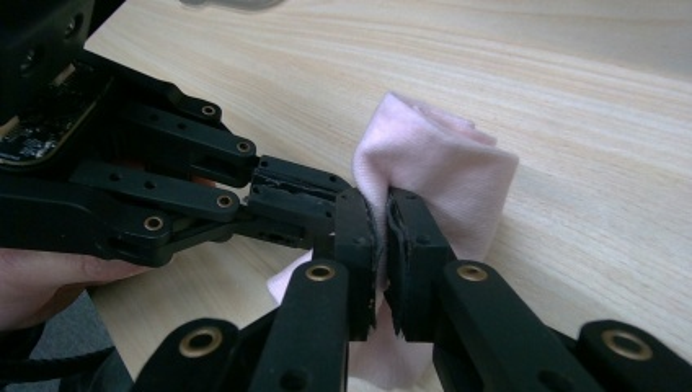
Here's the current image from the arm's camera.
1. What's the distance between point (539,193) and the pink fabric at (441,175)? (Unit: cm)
6.0 centimeters
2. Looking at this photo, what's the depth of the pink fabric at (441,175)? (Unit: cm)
9.3 centimeters
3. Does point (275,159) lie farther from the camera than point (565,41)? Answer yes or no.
No
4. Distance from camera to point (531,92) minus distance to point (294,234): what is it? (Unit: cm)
3.4 centimeters
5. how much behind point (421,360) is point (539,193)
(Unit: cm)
3.3 centimeters
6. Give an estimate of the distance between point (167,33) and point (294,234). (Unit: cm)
29.1 centimeters
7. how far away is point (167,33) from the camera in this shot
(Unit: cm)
31.6 centimeters
